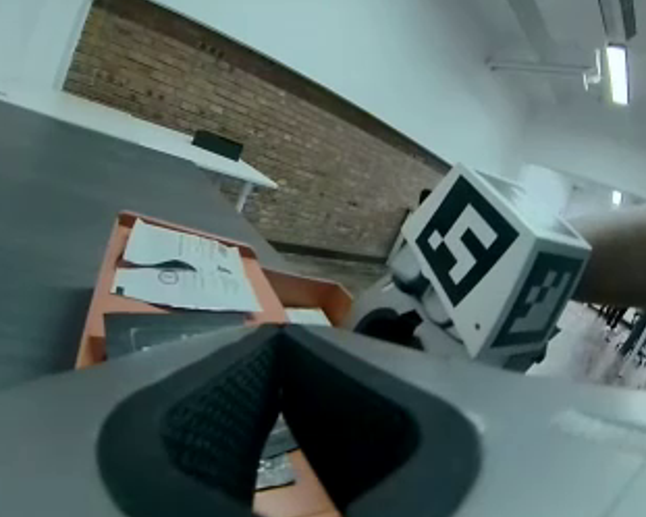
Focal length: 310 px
farther from lens, pixel (x=381, y=312) or pixel (x=555, y=158): pixel (x=555, y=158)
pixel (x=125, y=57) or pixel (x=491, y=283) farther away: pixel (x=125, y=57)
closer one (pixel (x=464, y=152), pixel (x=102, y=119)): pixel (x=102, y=119)
sensor-to-pixel (x=447, y=59) distance (feet): 8
3D distance between pixel (x=102, y=119) and pixel (x=125, y=57) (feet): 2
point-to-point distance pixel (x=464, y=152)–pixel (x=447, y=59) (feet): 4
